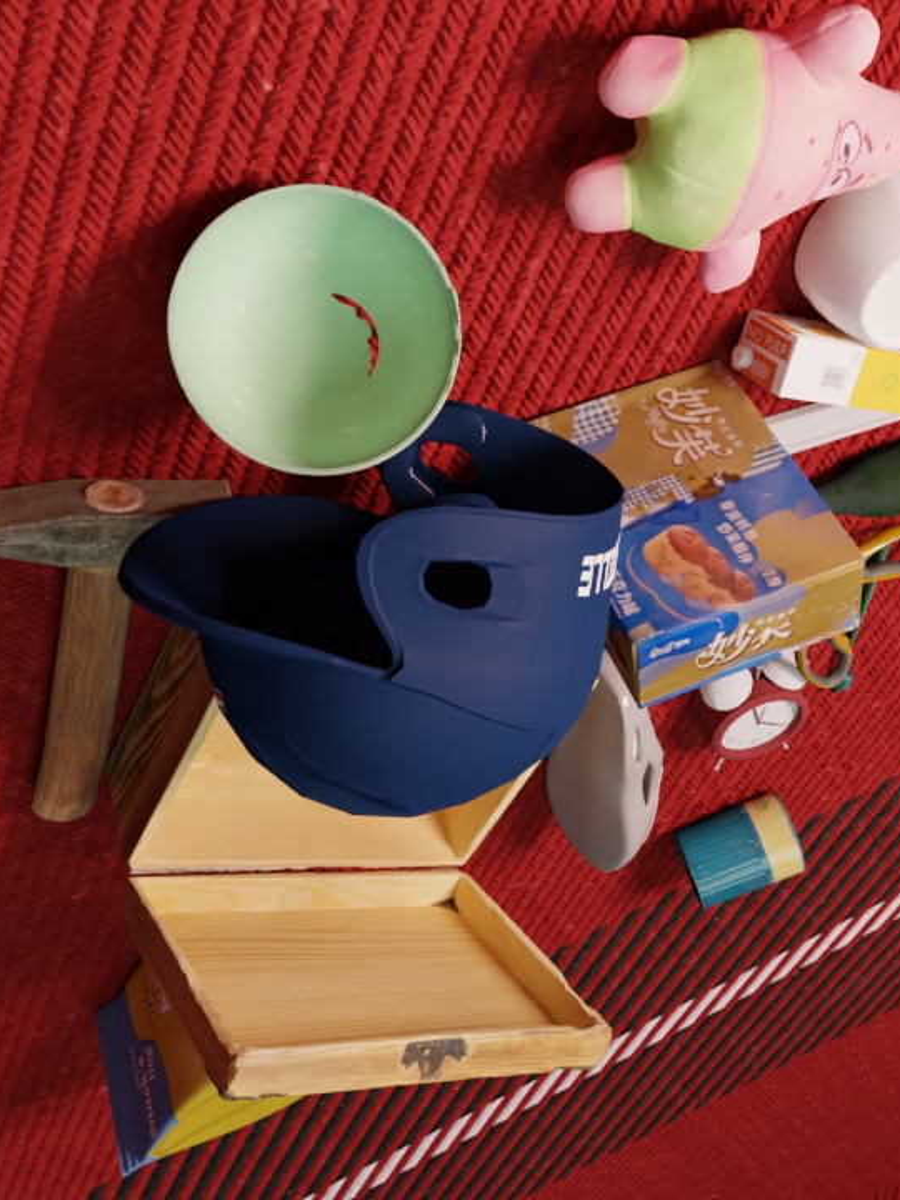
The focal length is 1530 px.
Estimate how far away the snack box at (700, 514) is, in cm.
97.5
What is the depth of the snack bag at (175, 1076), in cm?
127.1
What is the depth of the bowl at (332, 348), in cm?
82.6
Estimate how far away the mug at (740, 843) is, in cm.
148.0
